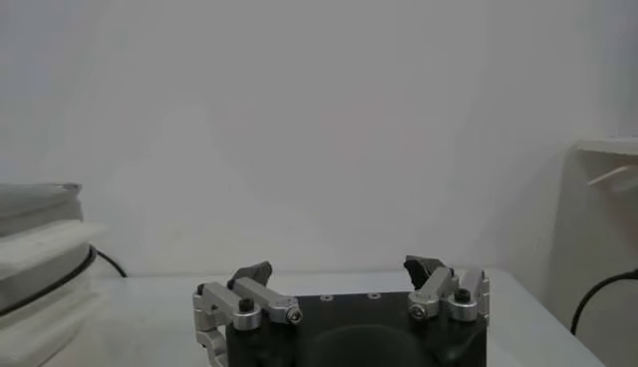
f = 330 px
The distance of the surface at (154, 303) from the surface at (34, 214) is about 32.8 cm.
The surface at (154, 303) sits 54.5 cm from the camera.
Of the surface at (34, 214) and the surface at (595, 176), the one with the larger depth is the surface at (595, 176).
